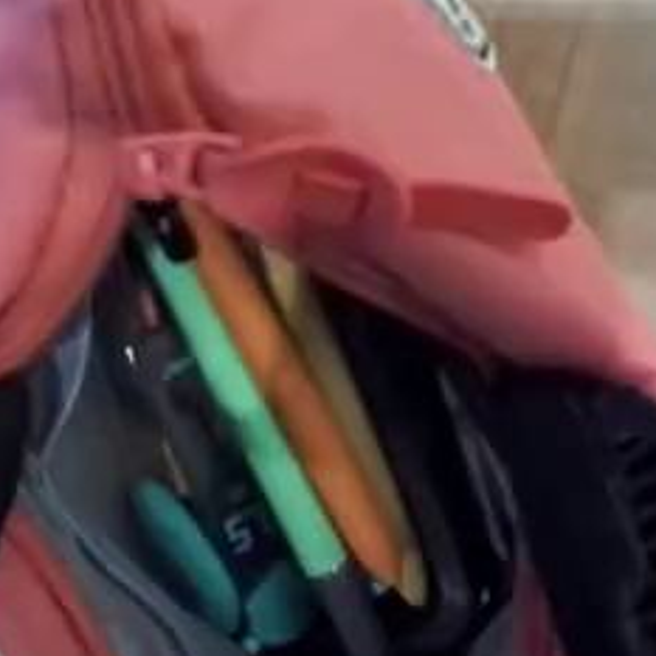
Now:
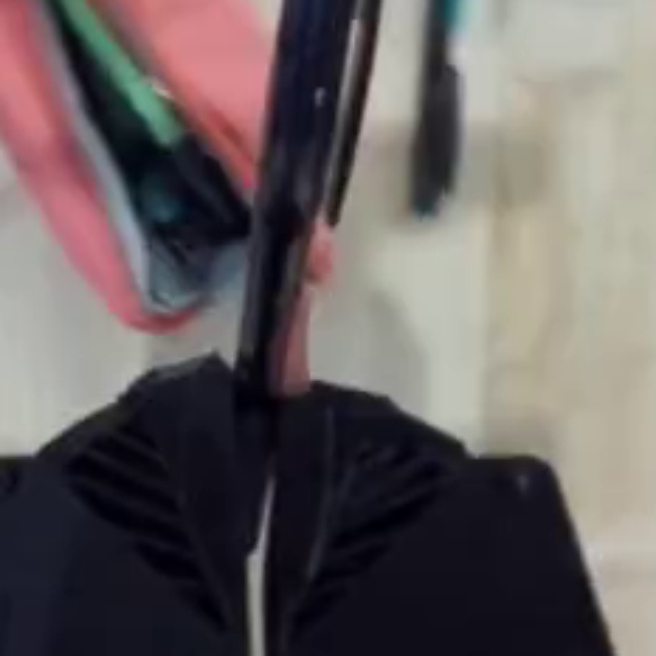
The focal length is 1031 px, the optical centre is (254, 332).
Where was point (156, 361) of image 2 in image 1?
out of view
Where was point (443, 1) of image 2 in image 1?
out of view
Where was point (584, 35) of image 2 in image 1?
out of view
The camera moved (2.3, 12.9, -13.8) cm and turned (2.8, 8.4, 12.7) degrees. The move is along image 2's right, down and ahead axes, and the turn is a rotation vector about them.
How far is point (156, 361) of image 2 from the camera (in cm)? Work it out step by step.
Same point in image 1: out of view, so can't triangulate
Depth by eye ~ 41.6 cm
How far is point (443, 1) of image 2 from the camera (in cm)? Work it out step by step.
Same point in image 1: out of view, so can't triangulate
Depth by eye ~ 37.8 cm
